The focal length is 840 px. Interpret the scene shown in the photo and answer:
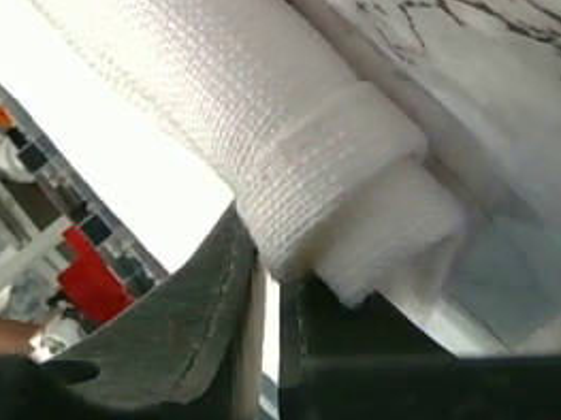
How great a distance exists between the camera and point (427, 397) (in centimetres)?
3.4

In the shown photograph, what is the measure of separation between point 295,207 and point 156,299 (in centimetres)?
2.0

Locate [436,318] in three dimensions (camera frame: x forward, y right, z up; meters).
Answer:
(0.148, 0.027, -0.019)

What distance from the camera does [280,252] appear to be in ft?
0.320

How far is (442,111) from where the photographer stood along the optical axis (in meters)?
0.088

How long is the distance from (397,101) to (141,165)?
0.369 feet

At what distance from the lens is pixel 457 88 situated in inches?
3.23

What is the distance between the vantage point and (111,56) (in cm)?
10.8

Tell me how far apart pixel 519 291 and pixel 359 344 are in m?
0.033

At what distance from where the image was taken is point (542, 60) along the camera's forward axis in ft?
0.219

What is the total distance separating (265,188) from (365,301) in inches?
0.67

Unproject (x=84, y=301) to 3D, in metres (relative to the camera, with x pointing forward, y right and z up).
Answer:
(1.184, -0.268, -0.122)

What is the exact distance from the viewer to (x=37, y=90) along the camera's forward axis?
0.229 metres

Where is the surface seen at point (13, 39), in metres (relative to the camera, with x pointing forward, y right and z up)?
(0.215, -0.069, 0.044)

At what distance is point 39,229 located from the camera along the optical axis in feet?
7.410

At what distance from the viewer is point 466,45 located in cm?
7.5
